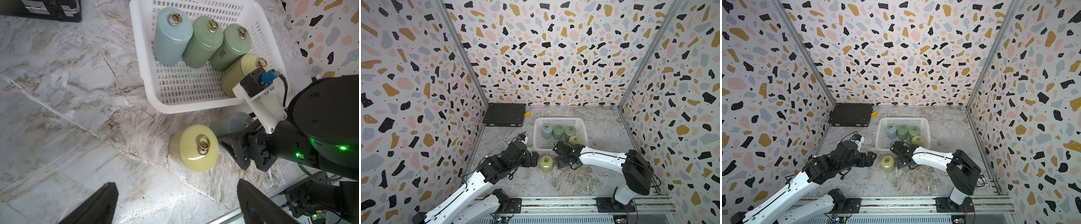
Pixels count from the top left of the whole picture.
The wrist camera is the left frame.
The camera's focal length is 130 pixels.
The blue-grey canister at (230, 123) sits 0.257 m from the camera.
To grasp the blue-grey canister at (230, 123), the jaws have to slide right.
